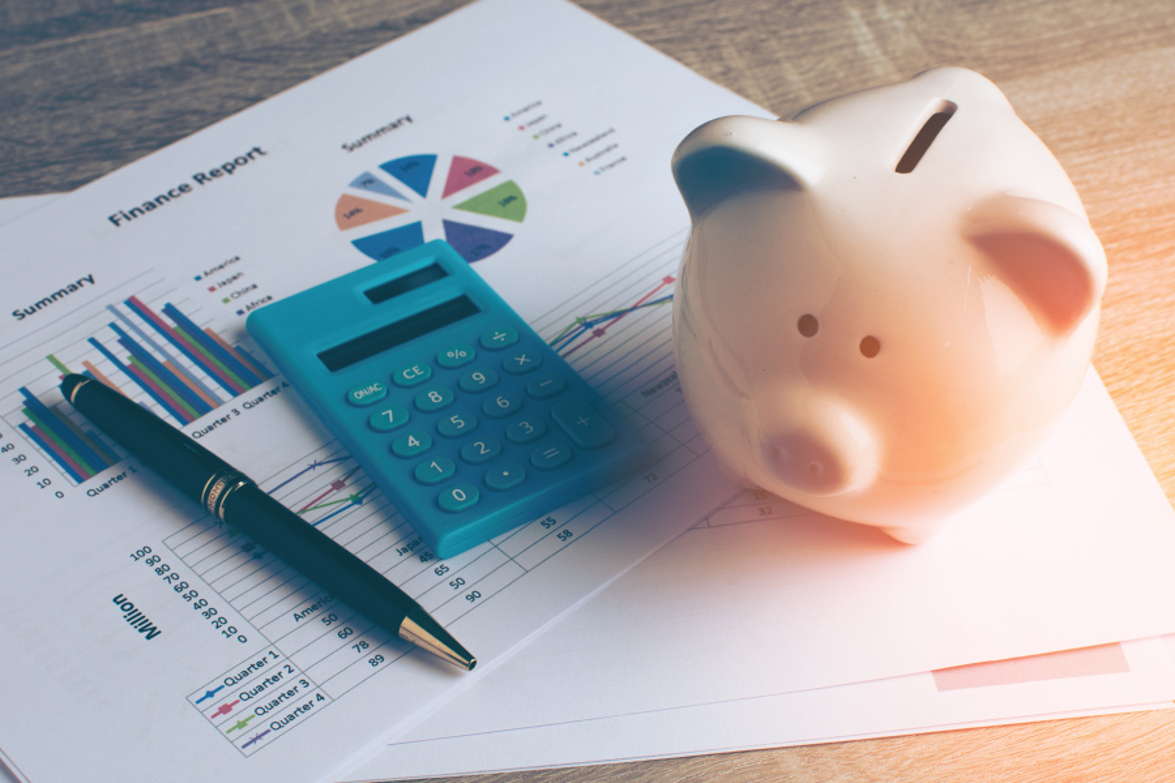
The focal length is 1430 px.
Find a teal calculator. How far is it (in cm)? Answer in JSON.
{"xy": [445, 397], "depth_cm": 37.5}
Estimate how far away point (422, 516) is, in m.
0.353
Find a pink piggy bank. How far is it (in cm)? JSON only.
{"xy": [884, 299], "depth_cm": 29.3}
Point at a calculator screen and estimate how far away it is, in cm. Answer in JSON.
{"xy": [397, 333], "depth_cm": 39.3}
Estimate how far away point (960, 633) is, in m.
0.338
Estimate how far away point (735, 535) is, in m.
0.359
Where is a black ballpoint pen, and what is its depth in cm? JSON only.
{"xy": [257, 516], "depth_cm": 35.3}
